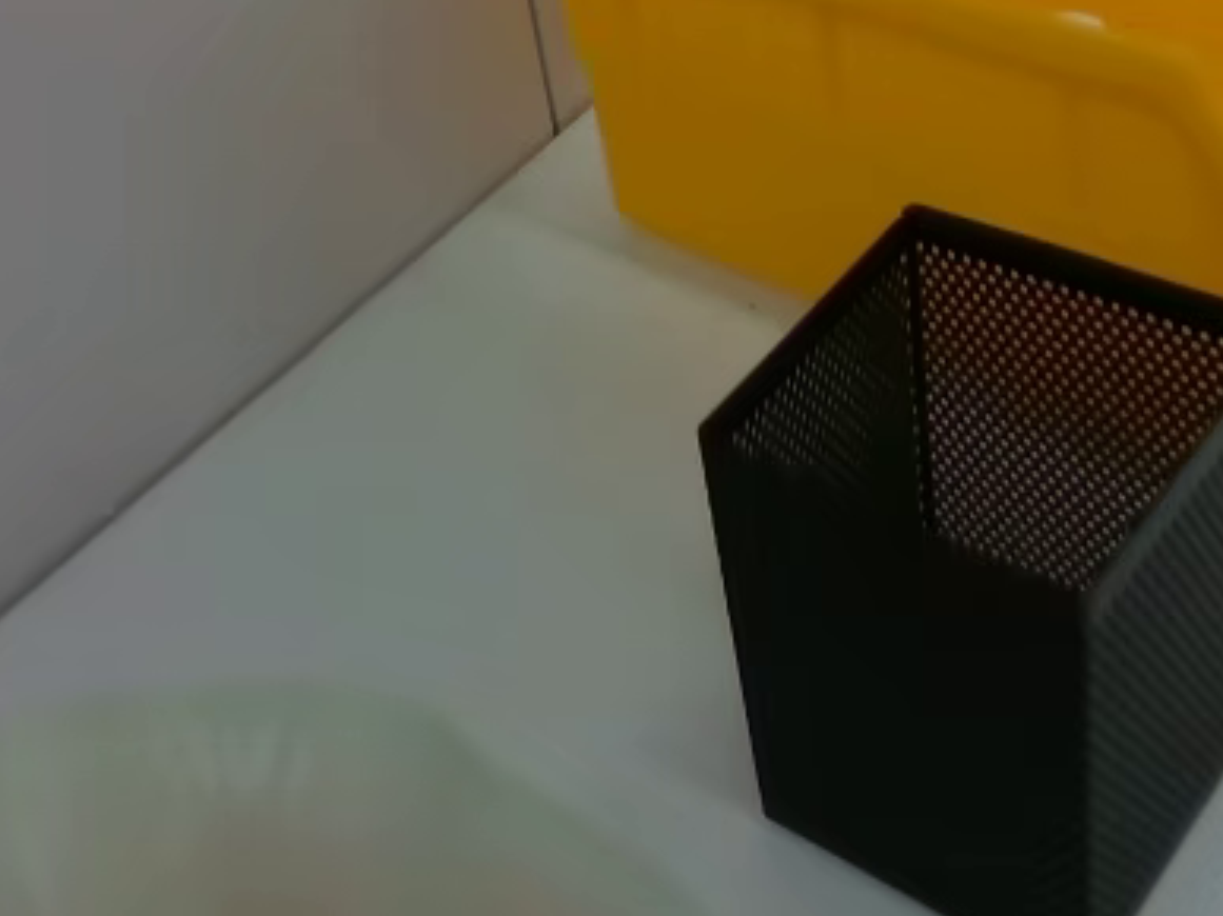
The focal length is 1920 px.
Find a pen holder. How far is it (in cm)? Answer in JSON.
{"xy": [997, 626], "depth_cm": 30.1}
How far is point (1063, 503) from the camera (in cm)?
38.1
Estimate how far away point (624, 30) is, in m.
0.485
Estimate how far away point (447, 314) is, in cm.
53.5
